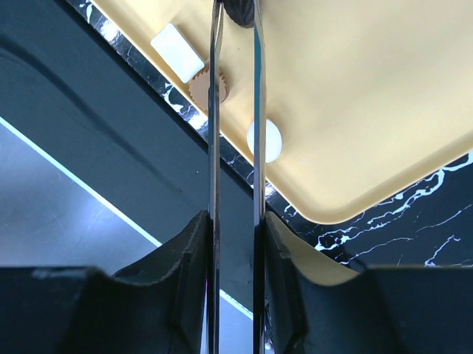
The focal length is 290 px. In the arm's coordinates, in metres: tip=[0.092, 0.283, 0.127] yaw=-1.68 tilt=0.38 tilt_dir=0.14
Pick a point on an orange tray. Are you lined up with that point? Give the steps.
Orange tray: at (370, 79)
Spot straight below the gripper: (249, 145)
Error right in the image ≈ 0.090 m
Error up in the image ≈ 0.050 m
Image right, in the arm's axes = (cos(yaw), sin(yaw)) = (cos(-1.68), sin(-1.68)) = (-0.109, -0.994)
Image up, in the arm's axes = (-sin(yaw), cos(yaw)) = (0.994, -0.109)
Move = error right × image right + error up × image up = 0.090 × (-0.109, -0.994) + 0.050 × (0.994, -0.109) = (0.040, -0.095) m
Target = tip + move = (0.092, 0.283) + (0.040, -0.095) = (0.132, 0.188) m
Distance to move = √(0.040² + (-0.095)²) = 0.103 m
Lined up (within 0.02 m)? 0.103 ≥ 0.02, so no
